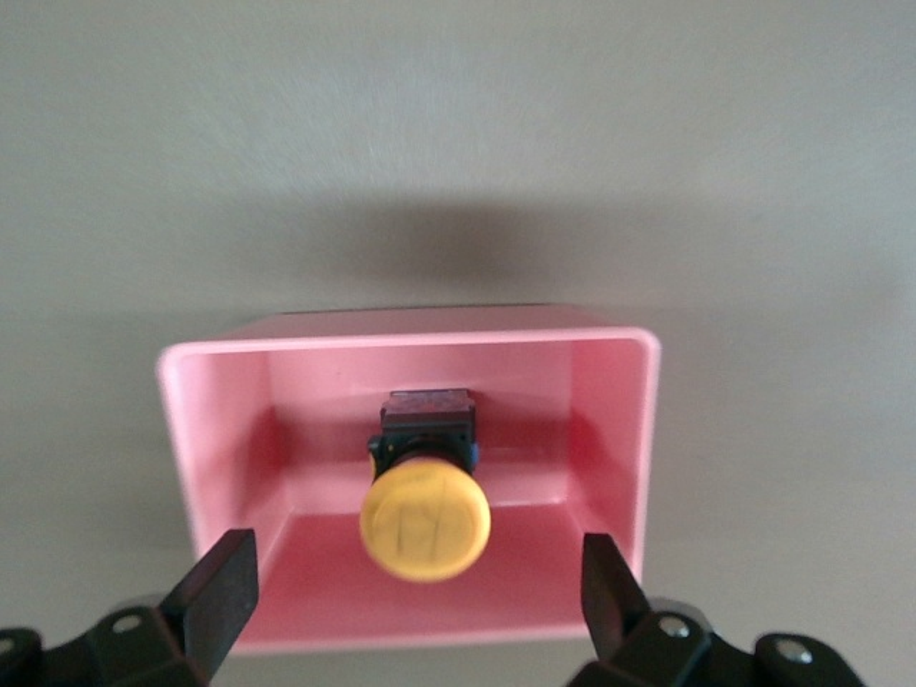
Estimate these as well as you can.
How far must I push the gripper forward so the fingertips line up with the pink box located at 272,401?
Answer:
7.5 centimetres
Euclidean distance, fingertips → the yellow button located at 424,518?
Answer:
0.9 centimetres
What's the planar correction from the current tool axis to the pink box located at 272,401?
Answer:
left by 6.9 centimetres, up by 2.8 centimetres
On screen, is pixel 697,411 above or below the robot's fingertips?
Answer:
above
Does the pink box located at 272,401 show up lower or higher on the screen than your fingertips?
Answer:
higher
